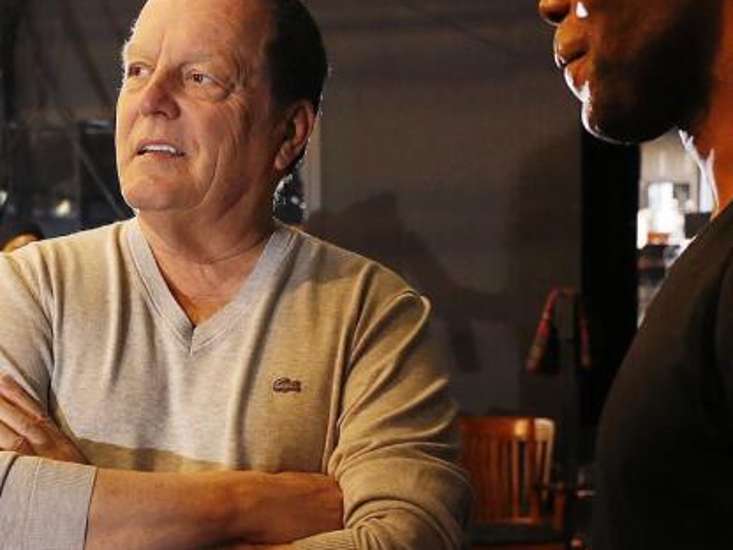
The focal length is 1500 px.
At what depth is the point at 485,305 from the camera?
27.6 ft

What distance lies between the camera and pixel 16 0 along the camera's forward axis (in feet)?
28.5

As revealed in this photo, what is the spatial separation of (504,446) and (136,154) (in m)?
6.19

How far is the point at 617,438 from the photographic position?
997 millimetres

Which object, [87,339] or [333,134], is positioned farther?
[333,134]

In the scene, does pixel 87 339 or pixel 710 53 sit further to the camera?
pixel 87 339

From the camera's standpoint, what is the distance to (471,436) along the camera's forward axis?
7.54m

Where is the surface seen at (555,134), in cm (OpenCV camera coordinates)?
(100, -75, 847)

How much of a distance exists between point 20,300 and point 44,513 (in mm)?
227

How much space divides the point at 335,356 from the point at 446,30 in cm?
728

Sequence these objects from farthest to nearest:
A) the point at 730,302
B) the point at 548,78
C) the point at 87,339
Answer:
the point at 548,78 > the point at 87,339 > the point at 730,302

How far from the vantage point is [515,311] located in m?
8.41

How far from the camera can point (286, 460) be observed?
1.38 metres

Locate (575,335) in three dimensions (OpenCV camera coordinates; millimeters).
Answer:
(1045, 318, 7980)

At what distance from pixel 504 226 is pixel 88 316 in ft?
23.4

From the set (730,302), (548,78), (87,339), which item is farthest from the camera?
(548,78)

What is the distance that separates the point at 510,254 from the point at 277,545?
716cm

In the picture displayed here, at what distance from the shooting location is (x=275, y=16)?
1.45m

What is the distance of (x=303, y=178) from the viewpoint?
8.59m

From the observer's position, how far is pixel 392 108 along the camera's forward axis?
8511 mm

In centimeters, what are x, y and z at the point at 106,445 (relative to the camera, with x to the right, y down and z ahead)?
(-24, 16, 135)

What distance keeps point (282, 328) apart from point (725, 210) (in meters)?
0.50
